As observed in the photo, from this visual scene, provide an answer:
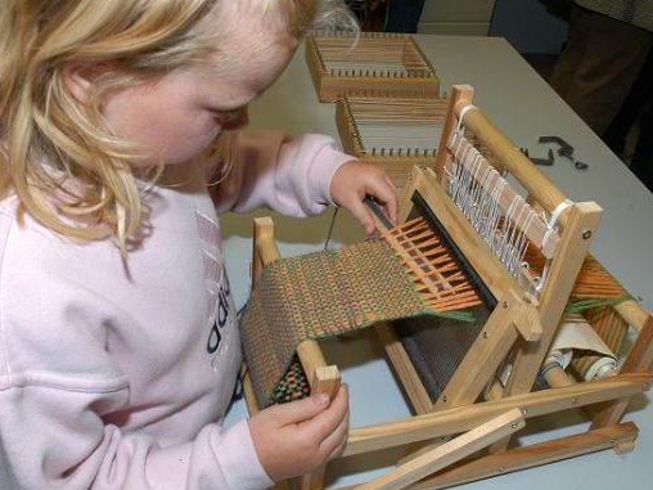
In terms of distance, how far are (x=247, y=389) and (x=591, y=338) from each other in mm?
456

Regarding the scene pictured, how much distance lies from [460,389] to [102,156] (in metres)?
0.47

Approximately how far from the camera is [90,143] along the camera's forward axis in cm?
59

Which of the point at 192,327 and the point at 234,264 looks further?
the point at 234,264

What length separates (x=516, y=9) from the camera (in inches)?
145

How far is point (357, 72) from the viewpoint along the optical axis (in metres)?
1.55

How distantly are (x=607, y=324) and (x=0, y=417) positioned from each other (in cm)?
76

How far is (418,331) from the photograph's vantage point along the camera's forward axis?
2.96 ft

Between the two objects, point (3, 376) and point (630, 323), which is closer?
point (3, 376)

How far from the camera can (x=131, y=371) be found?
0.71 metres

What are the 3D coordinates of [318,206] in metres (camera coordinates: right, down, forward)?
(-0.01, -0.06, 1.07)

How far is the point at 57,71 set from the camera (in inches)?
22.3

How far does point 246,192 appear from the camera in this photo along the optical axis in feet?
3.58

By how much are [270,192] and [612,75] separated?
6.28 feet

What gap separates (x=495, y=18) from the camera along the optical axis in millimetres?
3716

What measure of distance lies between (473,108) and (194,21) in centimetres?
44

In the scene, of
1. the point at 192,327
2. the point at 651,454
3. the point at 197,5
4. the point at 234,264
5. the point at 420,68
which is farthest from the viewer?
the point at 420,68

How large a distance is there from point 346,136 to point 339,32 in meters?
0.45

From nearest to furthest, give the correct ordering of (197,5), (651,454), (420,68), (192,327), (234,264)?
(197,5), (192,327), (651,454), (234,264), (420,68)

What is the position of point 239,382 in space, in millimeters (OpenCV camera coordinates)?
(-121, 191, 933)

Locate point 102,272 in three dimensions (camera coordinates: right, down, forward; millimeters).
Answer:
(-217, 26, 646)

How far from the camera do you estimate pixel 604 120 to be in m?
2.68

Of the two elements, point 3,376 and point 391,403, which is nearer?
point 3,376
